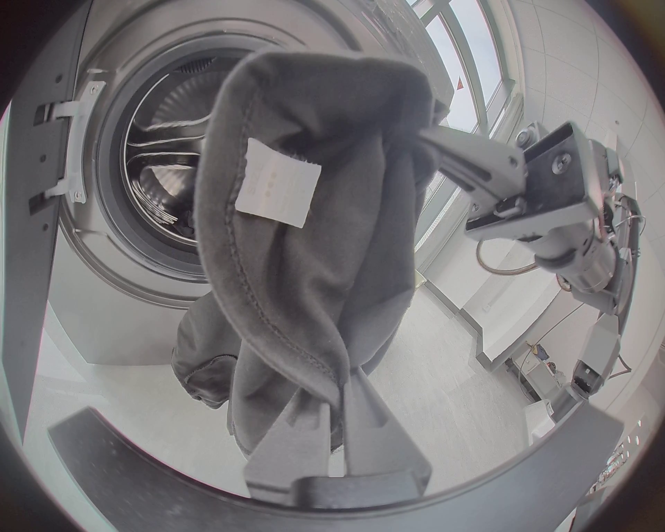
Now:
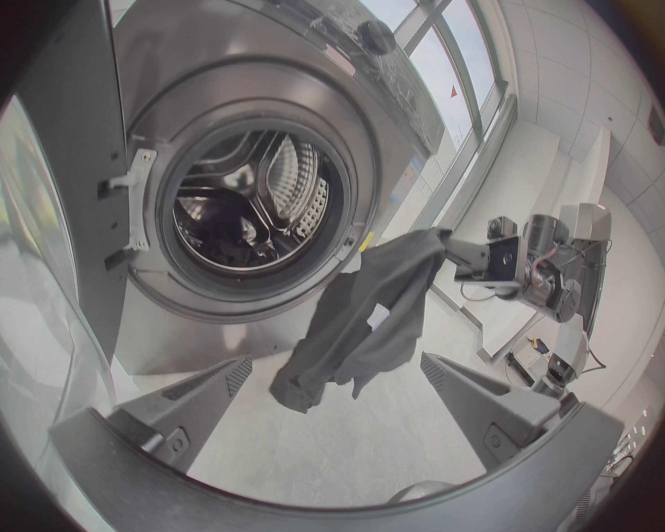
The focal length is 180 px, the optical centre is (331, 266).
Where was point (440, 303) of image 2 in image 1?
[438, 304]
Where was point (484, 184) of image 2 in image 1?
hidden
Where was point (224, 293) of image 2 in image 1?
[175, 267]
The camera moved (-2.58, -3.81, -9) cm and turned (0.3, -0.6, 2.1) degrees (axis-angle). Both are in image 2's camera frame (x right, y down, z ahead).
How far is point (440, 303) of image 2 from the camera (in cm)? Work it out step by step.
Match in image 1: (438, 304)
Lens distortion: too large to triangulate
Depth by eye ≈ 204.2 cm
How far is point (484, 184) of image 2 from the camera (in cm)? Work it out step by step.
Match in image 1: hidden, so can't triangulate
Depth by eye ≈ 163.2 cm
